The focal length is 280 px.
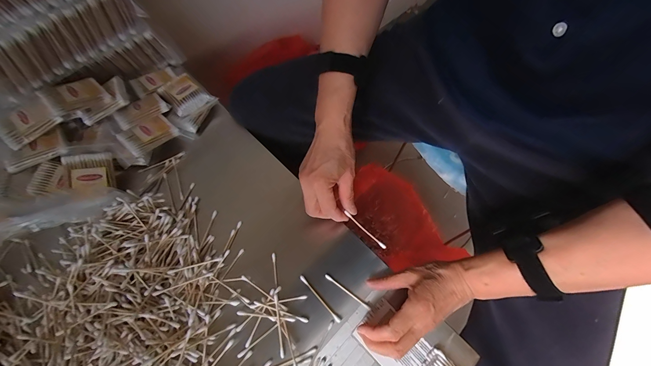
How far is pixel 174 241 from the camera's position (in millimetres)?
384

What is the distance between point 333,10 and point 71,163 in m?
0.408

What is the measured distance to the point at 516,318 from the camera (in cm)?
39.4

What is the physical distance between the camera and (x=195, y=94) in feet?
1.507

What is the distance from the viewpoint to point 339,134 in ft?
1.123

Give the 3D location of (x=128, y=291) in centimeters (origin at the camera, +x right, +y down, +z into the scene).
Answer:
(-24.3, 13.4, 35.1)

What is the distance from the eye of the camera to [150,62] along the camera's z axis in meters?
0.517

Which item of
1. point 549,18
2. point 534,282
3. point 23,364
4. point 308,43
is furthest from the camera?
point 308,43

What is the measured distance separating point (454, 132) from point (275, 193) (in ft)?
1.105

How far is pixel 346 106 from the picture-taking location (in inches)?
13.30

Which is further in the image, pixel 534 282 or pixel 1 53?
pixel 1 53

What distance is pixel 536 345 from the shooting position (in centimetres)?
37.5

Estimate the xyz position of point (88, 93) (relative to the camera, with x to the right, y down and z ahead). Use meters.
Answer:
(-0.341, -0.129, 0.408)

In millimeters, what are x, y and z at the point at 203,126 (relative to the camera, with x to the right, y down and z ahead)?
(-206, -96, 480)

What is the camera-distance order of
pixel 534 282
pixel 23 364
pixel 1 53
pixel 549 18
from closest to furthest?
pixel 549 18 < pixel 534 282 < pixel 23 364 < pixel 1 53

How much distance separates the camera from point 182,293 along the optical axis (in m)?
0.358

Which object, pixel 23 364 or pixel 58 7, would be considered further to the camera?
pixel 58 7

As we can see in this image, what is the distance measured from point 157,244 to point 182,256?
34 mm

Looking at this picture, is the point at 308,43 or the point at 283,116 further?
the point at 308,43

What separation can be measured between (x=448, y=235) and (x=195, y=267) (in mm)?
761

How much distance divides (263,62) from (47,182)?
567 millimetres

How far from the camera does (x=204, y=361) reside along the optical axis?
1.090ft
